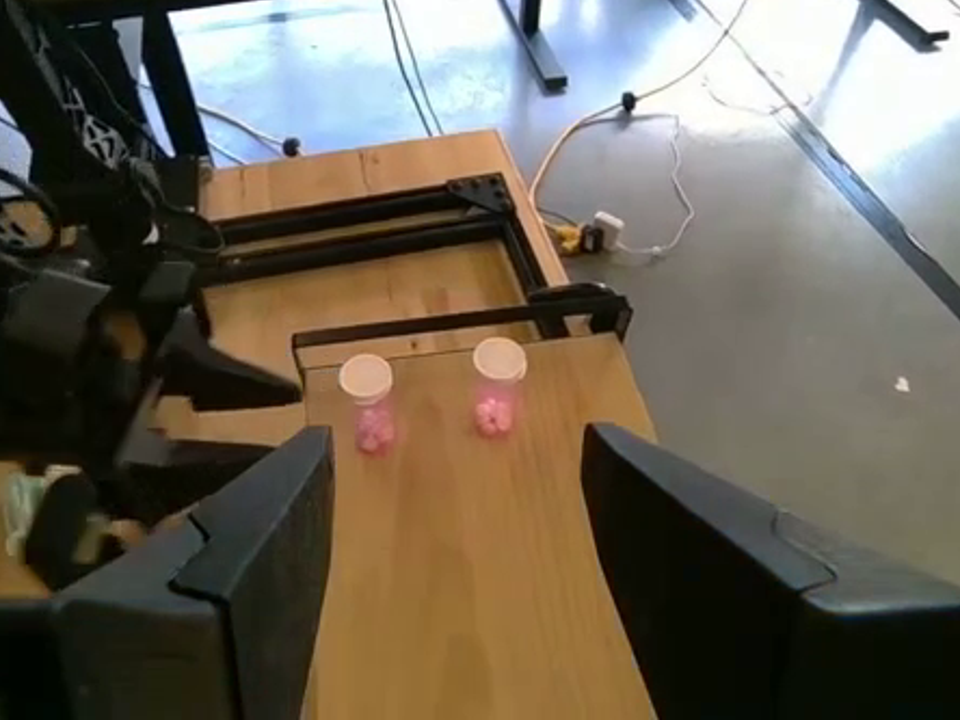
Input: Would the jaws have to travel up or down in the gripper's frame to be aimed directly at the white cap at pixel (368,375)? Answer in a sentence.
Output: For pointing at the white cap at pixel (368,375), the required vertical shift in the end effector's frame is down.
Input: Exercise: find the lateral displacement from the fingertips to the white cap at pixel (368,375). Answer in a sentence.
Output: I need to move sideways to line up with the white cap at pixel (368,375), and the move is 2.8cm to the left.
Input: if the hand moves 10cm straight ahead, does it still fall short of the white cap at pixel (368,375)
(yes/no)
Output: yes
